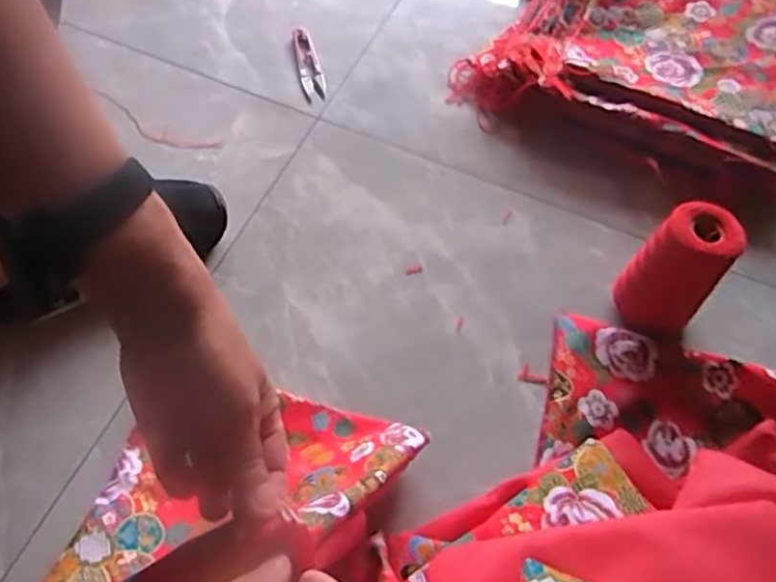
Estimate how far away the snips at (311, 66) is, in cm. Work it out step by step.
Endpoints: (296, 27), (318, 101)
Actual size ≈ 8.3 cm
Size in the image = √((318 − 296)² + (101 − 27)²) = 77 px
Focal length ≈ 670 px
Depth = focal length × actual size ÷ size in the image = 670 × 8.3 ÷ 77 = 72.2 cm
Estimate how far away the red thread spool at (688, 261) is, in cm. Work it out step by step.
Endpoints: (724, 207), (631, 328)
Actual size ≈ 11.6 cm
Size in the image = √((724 − 631)² + (328 − 207)²) = 153 px
Depth = focal length × actual size ÷ size in the image = 670 × 11.6 ÷ 153 = 50.8 cm
